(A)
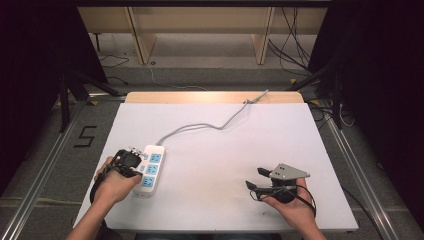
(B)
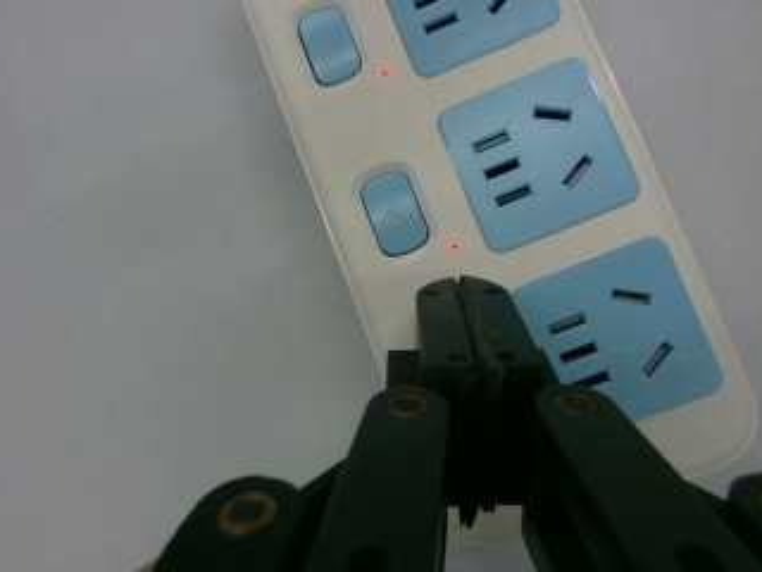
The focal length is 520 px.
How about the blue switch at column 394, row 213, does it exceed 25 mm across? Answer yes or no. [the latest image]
no
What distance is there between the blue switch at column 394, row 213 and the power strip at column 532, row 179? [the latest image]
approx. 31 mm
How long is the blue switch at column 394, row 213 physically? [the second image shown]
approx. 19 mm
